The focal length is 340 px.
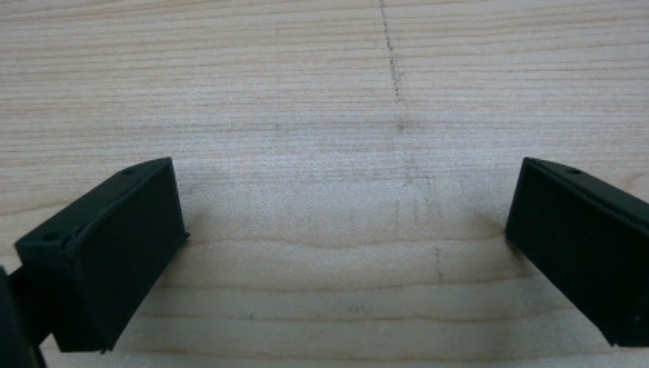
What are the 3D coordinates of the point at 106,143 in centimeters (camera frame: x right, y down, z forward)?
(-7.4, -1.4, 11.2)

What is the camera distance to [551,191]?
0.241ft

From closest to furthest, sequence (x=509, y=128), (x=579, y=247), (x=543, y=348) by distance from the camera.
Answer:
(x=579, y=247) < (x=543, y=348) < (x=509, y=128)

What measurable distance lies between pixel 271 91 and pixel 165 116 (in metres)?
0.038

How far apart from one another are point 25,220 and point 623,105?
204 mm

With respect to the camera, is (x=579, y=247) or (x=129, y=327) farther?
(x=129, y=327)

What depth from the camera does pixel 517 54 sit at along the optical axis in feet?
0.417

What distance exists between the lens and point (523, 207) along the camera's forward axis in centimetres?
8.3

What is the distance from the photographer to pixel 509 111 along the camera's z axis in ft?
0.387

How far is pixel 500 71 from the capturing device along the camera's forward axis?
0.124 meters

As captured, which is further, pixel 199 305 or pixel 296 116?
pixel 296 116

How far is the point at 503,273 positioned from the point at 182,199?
0.328ft

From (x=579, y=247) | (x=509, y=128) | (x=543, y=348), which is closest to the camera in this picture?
(x=579, y=247)

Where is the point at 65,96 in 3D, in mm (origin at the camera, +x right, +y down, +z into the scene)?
(-93, -32, 119)

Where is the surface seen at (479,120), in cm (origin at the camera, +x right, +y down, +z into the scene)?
(5.4, -2.2, 11.7)

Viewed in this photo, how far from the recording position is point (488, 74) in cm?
12.4

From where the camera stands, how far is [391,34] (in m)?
0.130

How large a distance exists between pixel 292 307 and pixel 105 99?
0.098 metres

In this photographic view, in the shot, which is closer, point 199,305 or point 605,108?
point 199,305

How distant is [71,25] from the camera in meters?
0.131

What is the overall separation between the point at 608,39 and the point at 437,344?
0.442ft

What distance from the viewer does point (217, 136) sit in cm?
11.4
